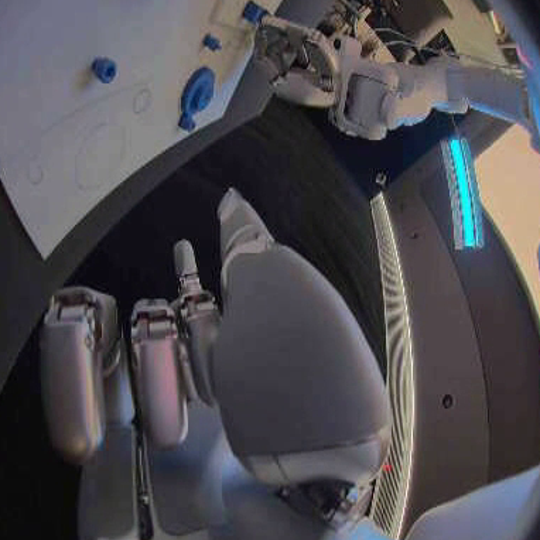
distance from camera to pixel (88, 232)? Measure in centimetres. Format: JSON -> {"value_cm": 17.1}
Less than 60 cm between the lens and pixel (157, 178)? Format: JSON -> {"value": true}
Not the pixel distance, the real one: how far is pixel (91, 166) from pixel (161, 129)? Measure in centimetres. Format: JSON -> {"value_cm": 11.1}
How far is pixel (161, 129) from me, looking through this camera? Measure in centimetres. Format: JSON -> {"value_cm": 20.0}
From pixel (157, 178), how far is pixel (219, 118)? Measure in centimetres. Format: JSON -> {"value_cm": 18.1}
